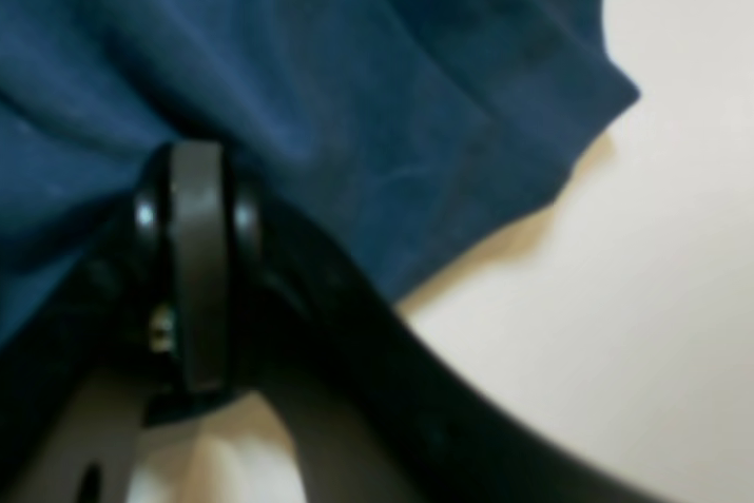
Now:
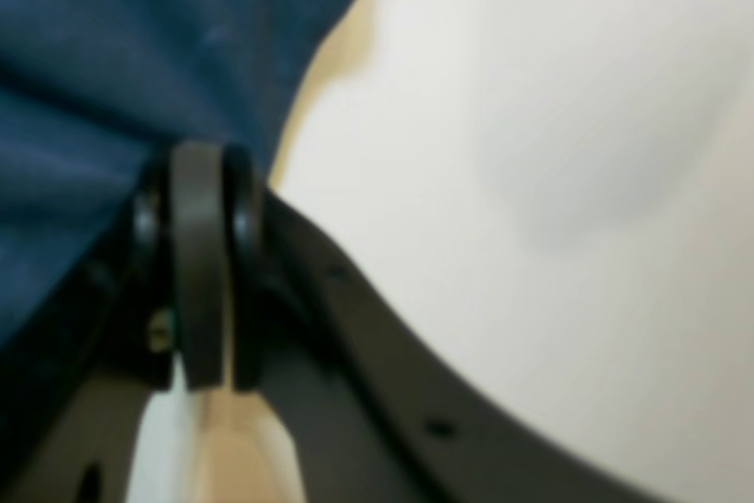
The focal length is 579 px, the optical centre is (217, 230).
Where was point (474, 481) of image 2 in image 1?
on the gripper
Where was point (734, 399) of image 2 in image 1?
out of view
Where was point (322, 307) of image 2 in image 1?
on the gripper
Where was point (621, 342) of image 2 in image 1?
out of view
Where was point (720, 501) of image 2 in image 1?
out of view
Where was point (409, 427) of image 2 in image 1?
on the gripper
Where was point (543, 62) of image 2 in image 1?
out of view
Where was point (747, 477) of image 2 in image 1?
out of view
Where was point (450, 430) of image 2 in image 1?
on the gripper
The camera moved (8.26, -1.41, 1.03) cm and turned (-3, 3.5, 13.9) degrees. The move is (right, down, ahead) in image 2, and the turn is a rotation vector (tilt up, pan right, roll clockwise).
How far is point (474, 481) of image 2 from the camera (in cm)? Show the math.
In image 1: it moves with the camera, so can't triangulate
Depth by eye ≈ 5.0 cm
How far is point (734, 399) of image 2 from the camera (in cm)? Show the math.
In image 1: out of view, so can't triangulate
Depth by eye ≈ 15.2 cm
